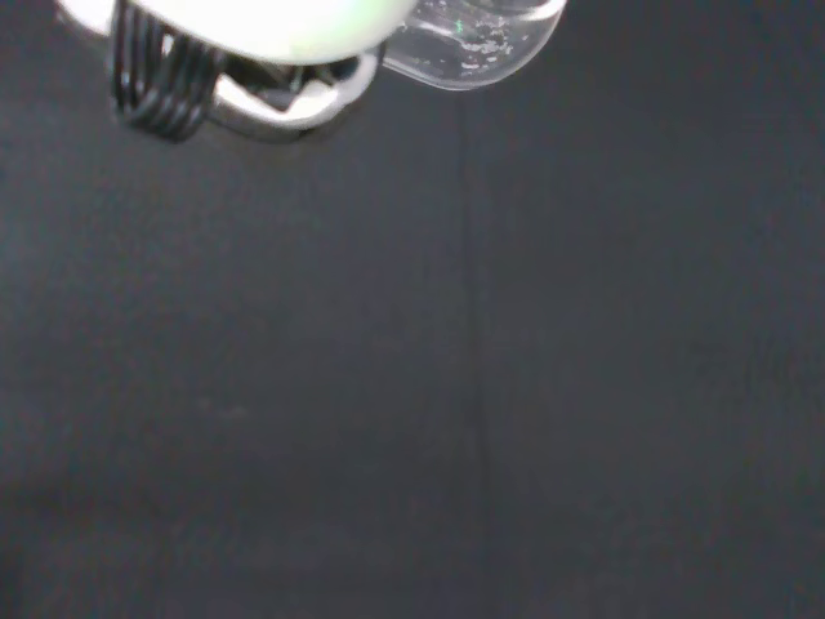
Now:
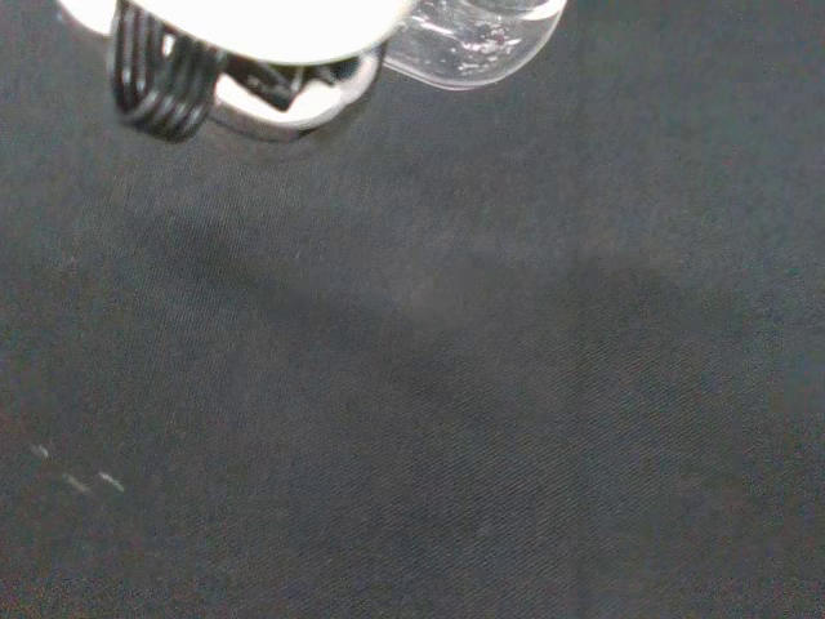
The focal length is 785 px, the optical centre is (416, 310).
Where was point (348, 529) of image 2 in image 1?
[364, 420]
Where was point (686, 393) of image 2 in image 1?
[536, 341]
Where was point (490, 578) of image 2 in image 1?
[439, 437]
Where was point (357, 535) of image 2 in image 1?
[369, 423]
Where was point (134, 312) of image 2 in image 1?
[241, 328]
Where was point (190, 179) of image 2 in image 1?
[258, 259]
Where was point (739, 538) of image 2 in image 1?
[568, 408]
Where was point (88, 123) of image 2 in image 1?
[201, 236]
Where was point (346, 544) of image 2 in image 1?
[364, 427]
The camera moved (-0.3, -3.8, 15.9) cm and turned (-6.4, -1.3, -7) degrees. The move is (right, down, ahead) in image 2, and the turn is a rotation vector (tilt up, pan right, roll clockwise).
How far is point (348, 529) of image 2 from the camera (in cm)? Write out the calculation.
Same point in image 1: (364, 420)
Lens distortion: small
Corrected for the turn = (364, 420) rotated by (6.4, 1.3, 7) degrees = (375, 326)
Disparity in y = 326 - 529 = -203 px
Pixels from centre = 326 - 310 = 16 px
Depth = (focal length · move down - pixels from centre · move ahead) / disparity = (785 · (-3.8) - 16 · 15.9) / (-203) = (-2983 - 254.4) / (-203) = -3237.4 / (-203) = 15.9 cm
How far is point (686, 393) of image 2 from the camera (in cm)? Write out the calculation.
Same point in image 1: (536, 341)
Lens distortion: small
Corrected for the turn = (536, 341) rotated by (6.4, 1.3, 7) degrees = (555, 269)
Disparity in x = 555 - 686 = -131 px
Pixels from centre = 555 - 416 = 139 px
Depth = (focal length · move right - pixels from centre · move ahead) / disparity = (785 · (-0.3) - 139 · 15.9) / (-131) = (-235.5 - 2210.1) / (-131) = -2445.6 / (-131) = 18.7 cm
